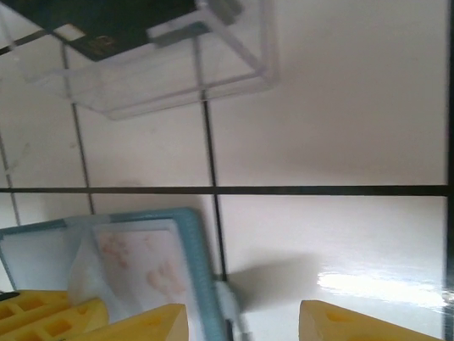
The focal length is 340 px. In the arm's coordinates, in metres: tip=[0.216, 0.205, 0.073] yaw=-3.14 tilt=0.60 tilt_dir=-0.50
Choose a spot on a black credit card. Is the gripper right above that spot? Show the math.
Black credit card: pixel (108, 14)
Where the gripper would land: (316, 250)
Offset right in the picture ≈ -0.077 m
Offset up in the picture ≈ 0.099 m
Picture right, in the arm's axes = (cos(yaw), sin(yaw)) = (cos(-3.14), sin(-3.14)) = (-1.000, -0.002)
Picture up, in the arm's axes = (-sin(yaw), cos(yaw)) = (0.002, -1.000)
Move = offset right × picture right + offset up × picture up = -0.077 × (-1.000, -0.002) + 0.099 × (0.002, -1.000) = (0.077, -0.099) m
Target = tip + move = (0.216, 0.205) + (0.077, -0.099) = (0.293, 0.106) m
Distance to move = √(0.077² + (-0.099)²) = 0.125 m
Lined up (within 0.02 m)? 0.125 ≥ 0.02, so no
